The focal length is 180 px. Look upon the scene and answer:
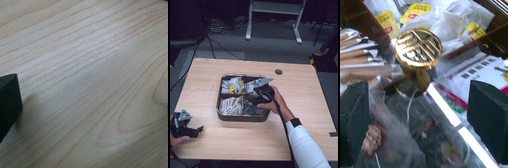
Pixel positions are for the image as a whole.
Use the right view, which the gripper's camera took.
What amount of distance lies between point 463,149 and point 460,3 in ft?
0.500

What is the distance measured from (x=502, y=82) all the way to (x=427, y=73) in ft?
0.220

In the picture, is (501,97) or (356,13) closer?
(501,97)

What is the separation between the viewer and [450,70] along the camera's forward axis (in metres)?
0.187

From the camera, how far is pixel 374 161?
108 millimetres

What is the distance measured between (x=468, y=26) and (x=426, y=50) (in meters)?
0.110

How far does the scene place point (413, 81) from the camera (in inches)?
5.85

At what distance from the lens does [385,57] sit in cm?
15.7

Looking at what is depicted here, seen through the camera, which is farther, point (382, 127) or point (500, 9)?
point (500, 9)

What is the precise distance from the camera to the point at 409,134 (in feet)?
0.396

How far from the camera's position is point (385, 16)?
7.50 inches

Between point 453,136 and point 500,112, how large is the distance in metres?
0.057

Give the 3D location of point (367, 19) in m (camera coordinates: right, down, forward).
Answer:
(-0.060, -0.069, 0.184)

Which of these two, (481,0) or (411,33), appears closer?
(411,33)

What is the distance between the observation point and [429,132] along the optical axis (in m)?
0.125

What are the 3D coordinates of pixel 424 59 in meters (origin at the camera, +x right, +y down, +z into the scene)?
(0.000, -0.016, 0.118)

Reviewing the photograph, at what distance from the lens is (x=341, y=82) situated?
0.435ft
